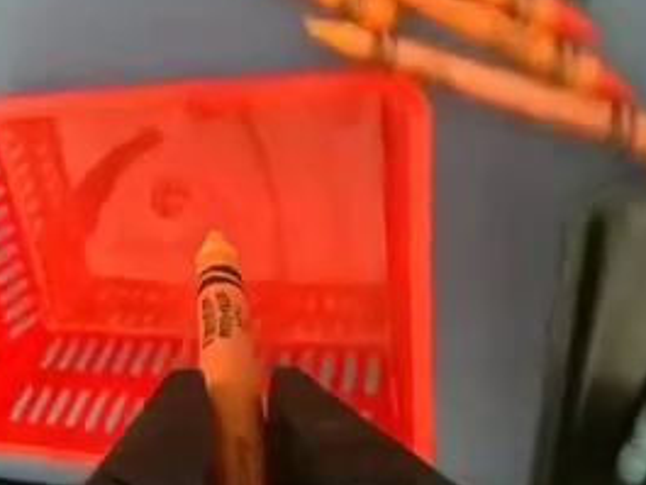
What's the 3D distance the red basket seen at 142,269 to point 171,137? Measure in inches. Use a full sentence.
A straight line from the red basket seen at 142,269 to point 171,137 would be 1.9 inches long.
Please report the distance between the lens and the red basket seen at 142,269. Measure in inches. Use a full sentence.
Seen from the camera, the red basket seen at 142,269 lies at a depth of 10.2 inches.
What is the true 3D distance from point 6,215 to point 344,171? Measure in inches. Tell me briefly.
Going straight from point 6,215 to point 344,171 covers 4.4 inches.
